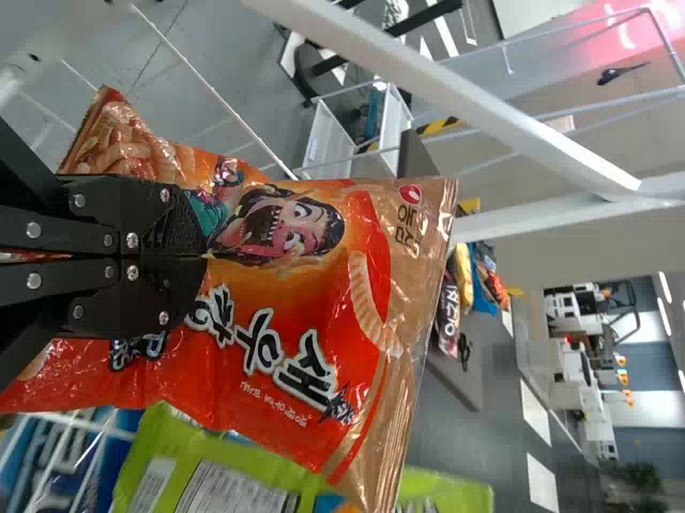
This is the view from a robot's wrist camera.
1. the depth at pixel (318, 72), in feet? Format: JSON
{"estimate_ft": 7.9}
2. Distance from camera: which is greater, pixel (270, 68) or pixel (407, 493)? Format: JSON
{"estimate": "pixel (270, 68)"}
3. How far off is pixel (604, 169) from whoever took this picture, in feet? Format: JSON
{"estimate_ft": 0.8}
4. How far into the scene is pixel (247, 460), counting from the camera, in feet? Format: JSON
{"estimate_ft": 0.8}
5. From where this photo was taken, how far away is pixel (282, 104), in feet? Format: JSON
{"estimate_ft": 6.9}
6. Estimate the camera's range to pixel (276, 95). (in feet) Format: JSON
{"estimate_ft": 6.9}
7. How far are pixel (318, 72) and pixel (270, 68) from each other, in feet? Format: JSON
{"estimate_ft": 1.4}
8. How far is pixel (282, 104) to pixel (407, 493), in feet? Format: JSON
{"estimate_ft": 6.9}
